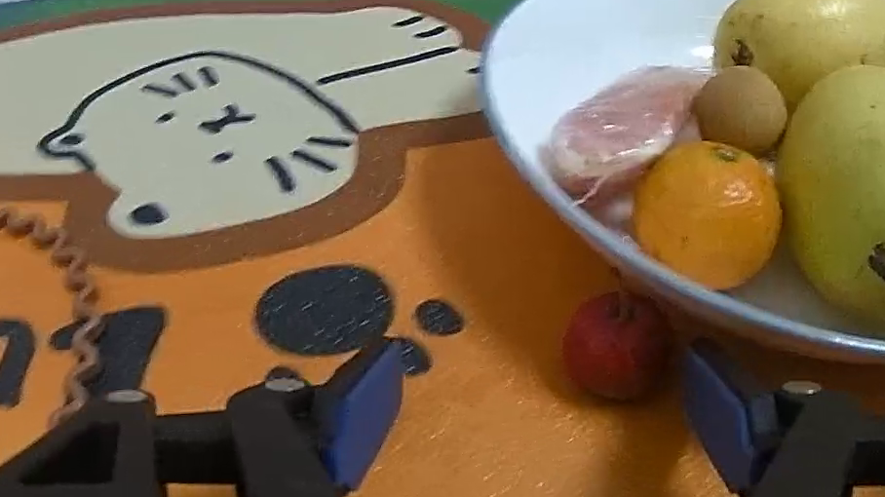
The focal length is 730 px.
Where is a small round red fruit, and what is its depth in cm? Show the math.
Location: (615, 346)
Edge pixels: (597, 400), (638, 296)
Apparent size = √((638 - 597)² + (400 - 296)²) = 112 px
Real size ≈ 2.6 cm
Depth = focal length × real size / apparent size = 730 × 2.6 / 112 = 16.9 cm
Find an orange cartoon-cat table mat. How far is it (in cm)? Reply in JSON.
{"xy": [165, 273], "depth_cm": 18.1}
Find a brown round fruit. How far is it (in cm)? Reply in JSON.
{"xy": [742, 112], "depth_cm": 19.2}
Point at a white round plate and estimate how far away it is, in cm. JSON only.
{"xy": [555, 39], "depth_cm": 23.8}
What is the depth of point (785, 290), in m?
0.176
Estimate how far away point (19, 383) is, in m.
0.143
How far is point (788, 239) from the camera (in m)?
0.179
